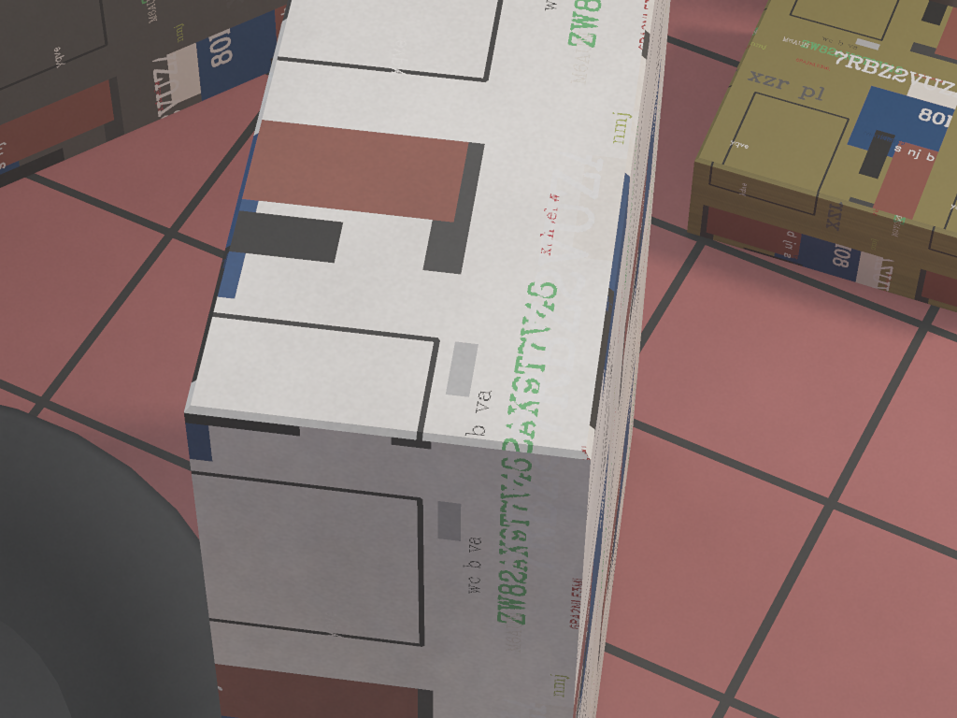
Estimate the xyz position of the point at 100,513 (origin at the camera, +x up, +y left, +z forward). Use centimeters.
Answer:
(-3.3, 8.1, 60.4)

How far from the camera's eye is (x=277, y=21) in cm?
69.7

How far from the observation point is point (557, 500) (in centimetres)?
38.4

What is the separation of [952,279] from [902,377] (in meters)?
0.026

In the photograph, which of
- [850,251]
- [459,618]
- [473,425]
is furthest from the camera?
[850,251]

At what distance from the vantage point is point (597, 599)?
1.634ft

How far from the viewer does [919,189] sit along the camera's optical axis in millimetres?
652

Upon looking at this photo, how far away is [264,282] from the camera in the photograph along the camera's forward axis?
393 mm

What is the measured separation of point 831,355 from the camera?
656 millimetres

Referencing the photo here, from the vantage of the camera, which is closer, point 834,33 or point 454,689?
point 454,689

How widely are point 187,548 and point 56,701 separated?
0.042m

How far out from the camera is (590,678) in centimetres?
50.9

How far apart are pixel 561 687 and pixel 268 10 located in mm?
309

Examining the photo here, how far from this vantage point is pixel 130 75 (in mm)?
682

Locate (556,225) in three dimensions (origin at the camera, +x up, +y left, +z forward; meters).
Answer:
(0.019, -0.011, 0.400)

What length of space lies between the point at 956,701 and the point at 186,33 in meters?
0.245

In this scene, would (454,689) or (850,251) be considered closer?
(454,689)

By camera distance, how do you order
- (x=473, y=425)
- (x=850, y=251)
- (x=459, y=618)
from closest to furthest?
(x=473, y=425) → (x=459, y=618) → (x=850, y=251)

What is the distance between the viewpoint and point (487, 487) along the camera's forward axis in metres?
0.384

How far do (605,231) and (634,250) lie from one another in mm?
76

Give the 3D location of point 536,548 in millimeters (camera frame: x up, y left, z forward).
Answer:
(-27, -8, 394)

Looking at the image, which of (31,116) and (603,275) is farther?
(31,116)

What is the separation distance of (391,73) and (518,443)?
70mm
